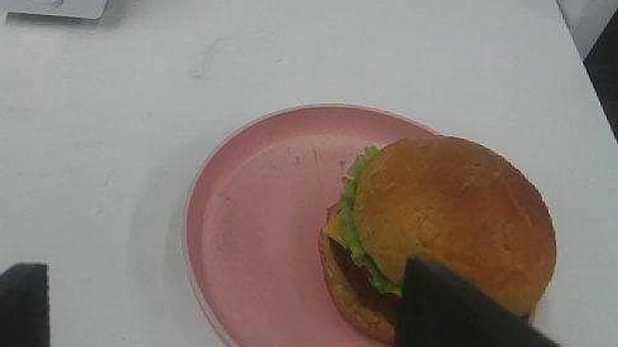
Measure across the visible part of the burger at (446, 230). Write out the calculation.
True span ~ 12.3 cm
Opposite edges: (320, 257), (547, 210)
Apparent span = sqrt((547 - 320)**2 + (257 - 210)**2) = 232 px
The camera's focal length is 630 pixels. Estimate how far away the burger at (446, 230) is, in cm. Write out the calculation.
Depth = focal length * true span / apparent span = 630 * 12.3 / 232 = 33.4 cm
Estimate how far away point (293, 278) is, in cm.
38.6
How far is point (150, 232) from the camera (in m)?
0.41
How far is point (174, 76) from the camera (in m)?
0.50
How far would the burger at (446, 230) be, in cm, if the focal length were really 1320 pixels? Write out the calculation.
Depth = focal length * true span / apparent span = 1320 * 12.3 / 232 = 70.0 cm
